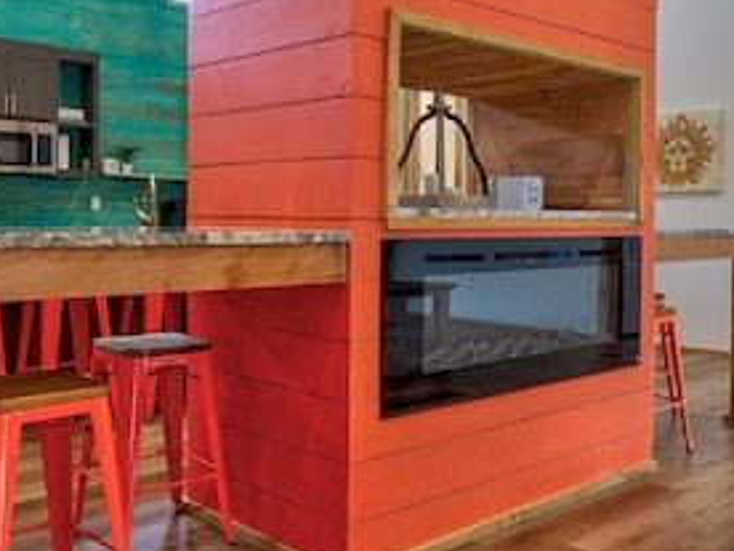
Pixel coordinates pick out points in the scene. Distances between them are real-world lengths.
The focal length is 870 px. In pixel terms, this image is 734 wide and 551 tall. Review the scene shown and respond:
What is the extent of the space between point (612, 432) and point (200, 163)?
72.4 inches

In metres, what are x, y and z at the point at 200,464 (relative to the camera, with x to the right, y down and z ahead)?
(-0.54, 0.61, 2.89)

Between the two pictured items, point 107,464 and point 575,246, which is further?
point 575,246

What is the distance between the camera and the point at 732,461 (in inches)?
146

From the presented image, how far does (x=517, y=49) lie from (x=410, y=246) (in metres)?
0.79

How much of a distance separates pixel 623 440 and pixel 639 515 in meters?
0.42

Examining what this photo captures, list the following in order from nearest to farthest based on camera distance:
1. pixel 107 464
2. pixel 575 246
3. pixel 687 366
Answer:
1. pixel 107 464
2. pixel 575 246
3. pixel 687 366

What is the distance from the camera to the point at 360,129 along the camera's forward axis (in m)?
2.38

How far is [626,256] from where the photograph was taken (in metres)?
3.35

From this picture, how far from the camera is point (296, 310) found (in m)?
2.55

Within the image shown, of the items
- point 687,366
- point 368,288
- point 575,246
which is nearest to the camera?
point 368,288

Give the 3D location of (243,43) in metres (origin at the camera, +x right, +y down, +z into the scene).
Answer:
(-0.39, -0.72, 2.69)

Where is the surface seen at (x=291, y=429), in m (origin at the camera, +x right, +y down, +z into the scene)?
(-0.22, 0.45, 2.60)

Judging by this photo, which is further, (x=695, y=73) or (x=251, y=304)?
(x=695, y=73)

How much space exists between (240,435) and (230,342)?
0.30m

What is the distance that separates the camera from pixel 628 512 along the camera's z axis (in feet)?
10.1

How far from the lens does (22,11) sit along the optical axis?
6.49m

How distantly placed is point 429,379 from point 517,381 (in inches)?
16.9

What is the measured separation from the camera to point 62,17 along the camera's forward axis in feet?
22.0

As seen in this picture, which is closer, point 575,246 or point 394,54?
point 394,54

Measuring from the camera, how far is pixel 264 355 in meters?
2.67

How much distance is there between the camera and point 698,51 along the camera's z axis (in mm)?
6439

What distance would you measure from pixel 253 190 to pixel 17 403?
1.04m
